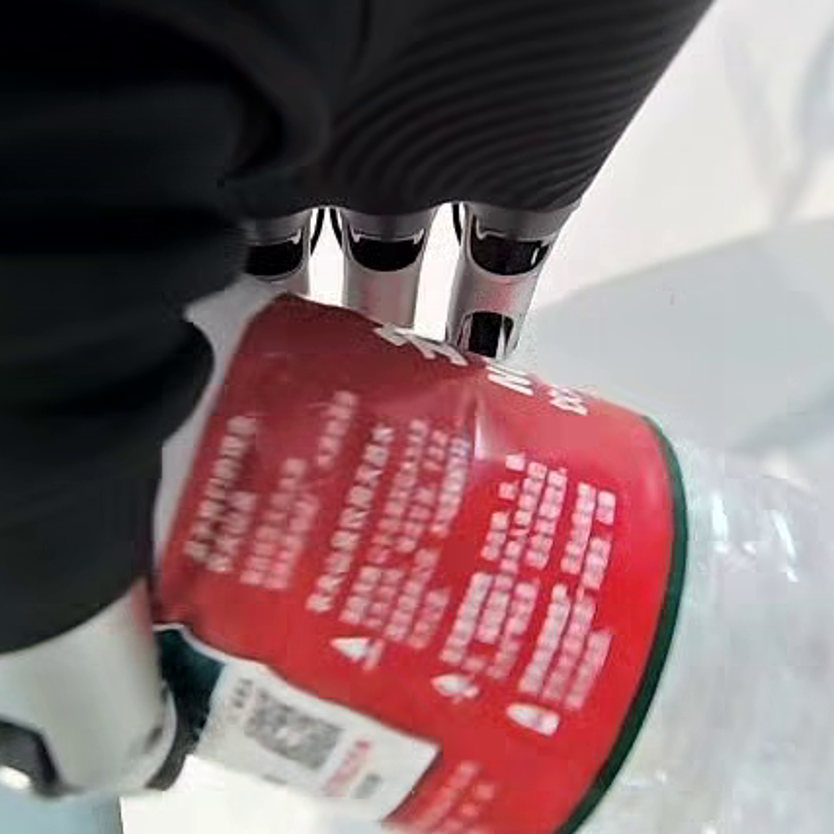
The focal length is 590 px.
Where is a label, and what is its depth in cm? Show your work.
Position in the image: (424, 545)
Opposite edges: (181, 501), (658, 673)
Size in the image = sqrt((658 - 181)^2 + (673 - 501)^2) = 507 px
Physical size: about 7.8 cm
Depth = focal length * physical size / size in the image = 590 * 7.8 / 507 = 9.1 cm
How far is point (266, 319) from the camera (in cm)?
10.3
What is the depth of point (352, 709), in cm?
8.9
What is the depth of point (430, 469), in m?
0.09
